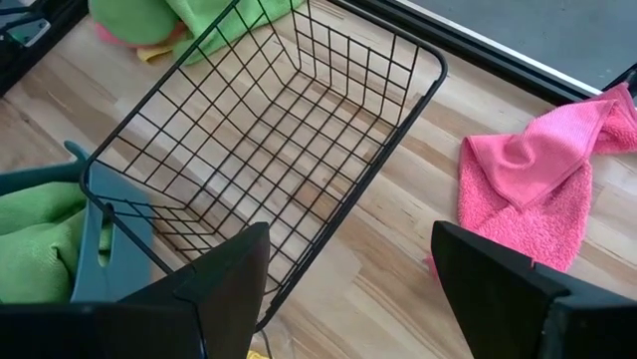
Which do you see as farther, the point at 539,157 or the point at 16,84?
the point at 16,84

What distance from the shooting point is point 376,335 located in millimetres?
334

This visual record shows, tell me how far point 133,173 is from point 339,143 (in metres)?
0.276

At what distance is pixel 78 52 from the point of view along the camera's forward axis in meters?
0.509

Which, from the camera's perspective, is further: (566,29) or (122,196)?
(566,29)

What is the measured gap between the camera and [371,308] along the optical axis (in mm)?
342

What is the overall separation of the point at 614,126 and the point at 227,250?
0.409 metres

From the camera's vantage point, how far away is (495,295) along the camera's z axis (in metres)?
0.074

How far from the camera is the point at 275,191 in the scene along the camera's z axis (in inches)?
15.49

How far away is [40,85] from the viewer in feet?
1.635

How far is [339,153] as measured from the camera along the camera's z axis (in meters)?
0.397

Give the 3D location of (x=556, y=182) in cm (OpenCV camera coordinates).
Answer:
(23.6, 0.2, 32.6)

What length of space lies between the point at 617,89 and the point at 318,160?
32.1 centimetres

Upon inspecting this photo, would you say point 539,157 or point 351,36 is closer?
point 539,157

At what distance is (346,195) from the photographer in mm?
380

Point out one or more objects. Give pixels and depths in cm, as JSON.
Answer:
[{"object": "pink towel", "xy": [532, 179], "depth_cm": 33.3}, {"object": "basket", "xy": [270, 150], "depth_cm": 41.1}]

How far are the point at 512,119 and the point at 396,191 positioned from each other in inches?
6.39

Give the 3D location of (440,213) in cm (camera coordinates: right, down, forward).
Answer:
(13.0, 3.6, 36.1)
